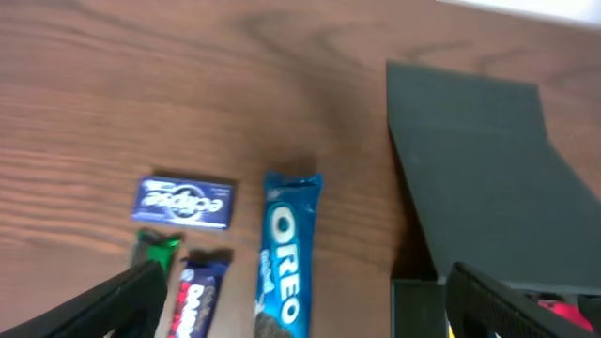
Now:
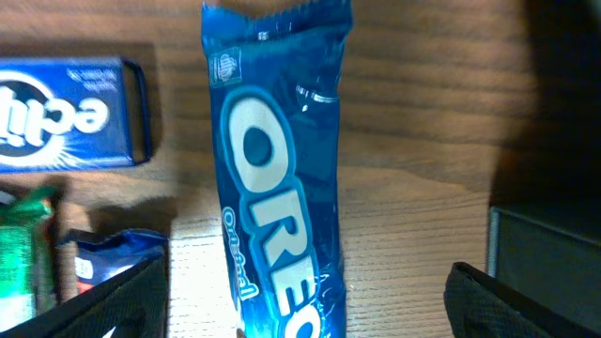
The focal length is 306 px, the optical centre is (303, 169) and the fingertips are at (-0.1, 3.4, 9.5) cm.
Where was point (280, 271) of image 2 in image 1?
[284, 278]
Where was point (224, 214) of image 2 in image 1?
[262, 253]
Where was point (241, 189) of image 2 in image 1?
[273, 240]
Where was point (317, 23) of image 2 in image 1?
[310, 184]
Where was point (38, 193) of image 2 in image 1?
[173, 237]
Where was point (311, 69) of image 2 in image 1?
[306, 199]
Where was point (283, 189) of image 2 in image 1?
[290, 242]
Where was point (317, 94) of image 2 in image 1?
[308, 208]
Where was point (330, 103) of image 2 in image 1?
[312, 212]
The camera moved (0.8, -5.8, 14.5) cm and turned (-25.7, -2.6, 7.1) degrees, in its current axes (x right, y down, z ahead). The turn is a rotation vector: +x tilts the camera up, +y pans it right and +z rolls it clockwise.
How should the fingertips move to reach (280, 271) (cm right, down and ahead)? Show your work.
Same point in image 1: (284, 278)
Lens distortion: small
Corrected for the turn = (284, 278) rotated by (25.7, 2.6, -7.1) degrees = (303, 137)
Disparity in y = 137 - 271 = -134 px
Pixels from centre = 137 - 169 = -32 px
Depth = (focal length * move down - pixels from centre * move ahead) / disparity = (306 * (-5.8) - (-32) * 14.5) / (-134) = (-1774.8 - (-464)) / (-134) = -1310.8 / (-134) = 9.8 cm
Right of the camera = (x - centre x) * depth / focal length = (280 - 303) * 9.8 / 306 = -0.7 cm
Down from the camera = (y - centre y) * depth / focal length = (271 - 169) * 9.8 / 306 = 3.3 cm
Offset = (right, down, depth) - fingertips = (-0.7, 3.3, 9.8) - (-0.1, 3.4, 9.5) = (-0.6, -0.1, 0.3) cm
Between the fingers? yes
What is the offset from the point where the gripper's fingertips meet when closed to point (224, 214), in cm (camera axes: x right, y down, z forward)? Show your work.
Same point in image 1: (262, 253)
Lens distortion: small
Corrected for the turn = (262, 253) rotated by (25.7, 2.6, -7.1) degrees = (279, 117)
Disparity in y = 117 - 214 = -97 px
Pixels from centre = 117 - 169 = -52 px
Depth = (focal length * move down - pixels from centre * move ahead) / disparity = (306 * (-5.8) - (-52) * 14.5) / (-97) = (-1774.8 - (-754)) / (-97) = -1020.8 / (-97) = 10.5 cm
Right of the camera = (x - centre x) * depth / focal length = (224 - 303) * 10.5 / 306 = -2.7 cm
Down from the camera = (y - centre y) * depth / focal length = (214 - 169) * 10.5 / 306 = 1.5 cm
Offset = (right, down, depth) - fingertips = (-2.7, 1.5, 10.5) - (-0.1, 3.4, 9.5) = (-2.6, -1.9, 1.0) cm
Between the fingers? no
